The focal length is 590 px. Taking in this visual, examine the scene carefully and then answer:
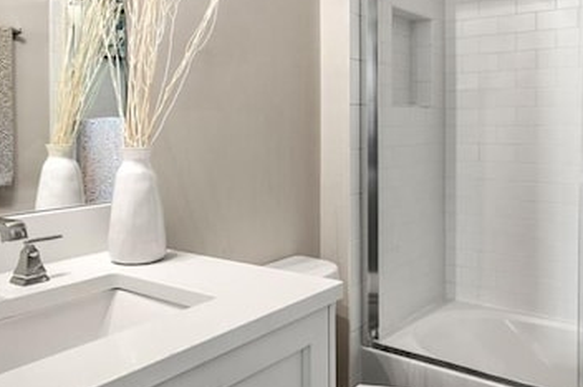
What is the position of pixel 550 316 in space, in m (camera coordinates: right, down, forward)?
(1.03, 0.49, 2.44)

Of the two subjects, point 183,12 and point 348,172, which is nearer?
point 183,12

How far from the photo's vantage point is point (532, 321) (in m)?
2.44

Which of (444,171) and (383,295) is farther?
(444,171)

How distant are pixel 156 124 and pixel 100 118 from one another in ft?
0.52

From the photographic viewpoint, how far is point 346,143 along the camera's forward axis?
6.47 ft

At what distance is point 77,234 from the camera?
1273 mm

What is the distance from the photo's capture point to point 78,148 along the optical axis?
128 cm

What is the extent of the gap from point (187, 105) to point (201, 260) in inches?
17.3

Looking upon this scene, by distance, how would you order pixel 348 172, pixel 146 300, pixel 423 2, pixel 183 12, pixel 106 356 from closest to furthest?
pixel 106 356 → pixel 146 300 → pixel 183 12 → pixel 348 172 → pixel 423 2

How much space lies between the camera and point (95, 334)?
1140 millimetres

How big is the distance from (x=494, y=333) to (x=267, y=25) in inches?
61.4

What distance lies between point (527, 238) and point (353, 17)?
4.00 ft

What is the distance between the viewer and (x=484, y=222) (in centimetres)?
258

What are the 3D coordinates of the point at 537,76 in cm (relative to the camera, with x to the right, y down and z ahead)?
(101, -48, 242)

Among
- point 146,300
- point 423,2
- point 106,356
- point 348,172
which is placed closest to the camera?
point 106,356

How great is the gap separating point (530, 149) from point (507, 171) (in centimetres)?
13

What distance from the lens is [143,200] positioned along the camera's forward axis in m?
1.23

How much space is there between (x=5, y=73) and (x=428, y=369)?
59.6 inches

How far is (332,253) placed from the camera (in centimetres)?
203

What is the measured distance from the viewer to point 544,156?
243 cm

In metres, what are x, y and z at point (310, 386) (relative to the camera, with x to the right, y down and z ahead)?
(0.03, 0.32, 1.04)

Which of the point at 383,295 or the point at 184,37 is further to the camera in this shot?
the point at 383,295
